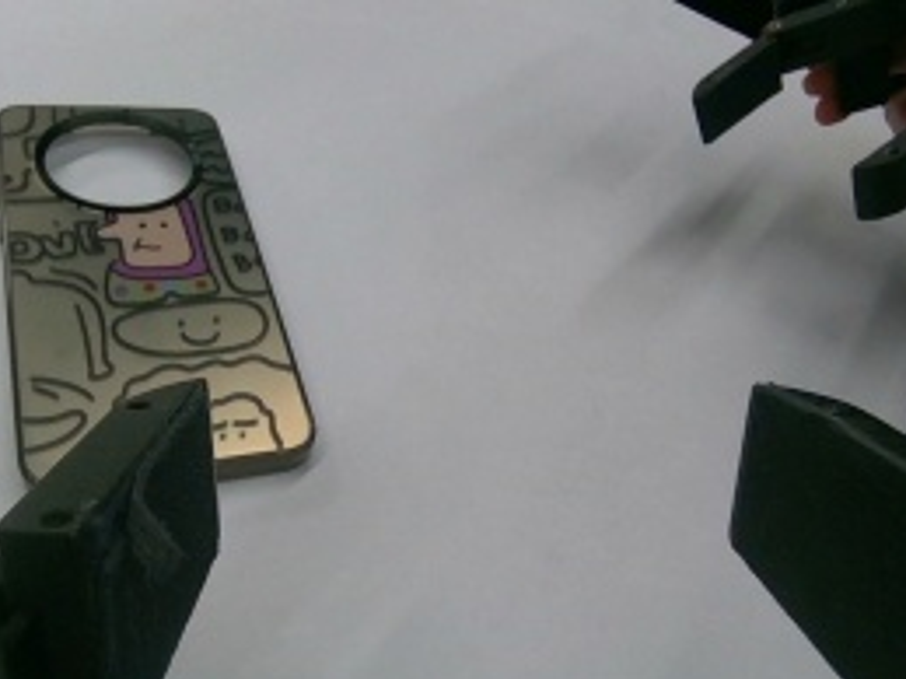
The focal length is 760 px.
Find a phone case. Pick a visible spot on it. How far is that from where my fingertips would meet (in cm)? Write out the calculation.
Where the fingertips would meet: pixel (466, 433), depth ≈ 11.2 cm
Phone case: pixel (145, 309), depth ≈ 22.9 cm
Forward = object depth - fingertip depth = 22.9 - 11.2 = 11.7 cm
Right of the fingertips ≈ -8.6 cm
Down from the fingertips ≈ -3.5 cm
Distance = sqrt(forward^2 + right^2 + down^2) = sqrt(11.7^2 + (-8.6)^2 + (-3.5)^2) = 14.9 cm
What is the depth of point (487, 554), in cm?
22.1
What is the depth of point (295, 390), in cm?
22.5
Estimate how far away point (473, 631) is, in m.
0.21
